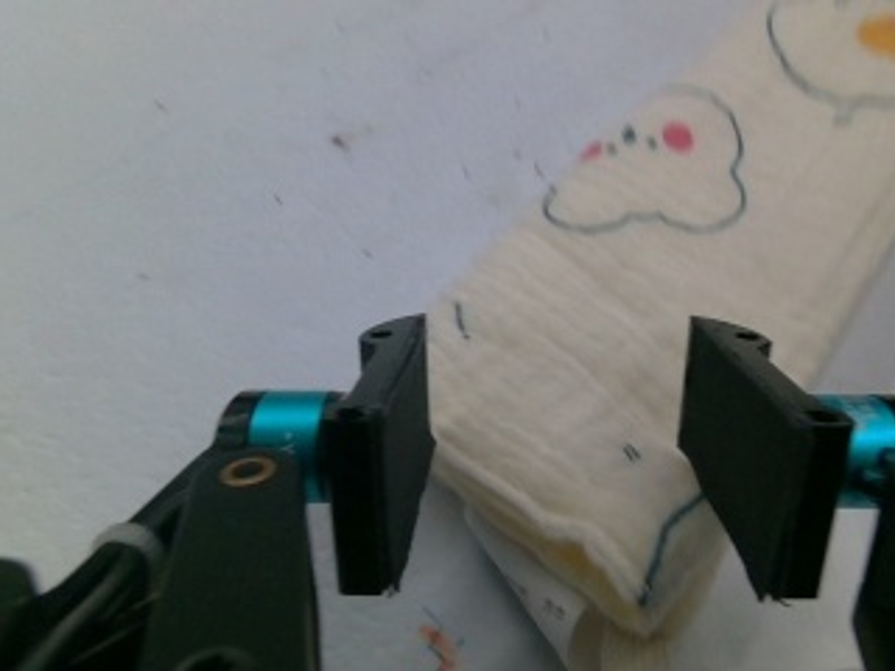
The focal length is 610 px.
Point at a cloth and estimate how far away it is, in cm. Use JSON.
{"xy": [725, 213], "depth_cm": 15.9}
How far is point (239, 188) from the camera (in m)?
0.165
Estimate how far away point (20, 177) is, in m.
0.163
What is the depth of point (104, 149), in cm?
17.1
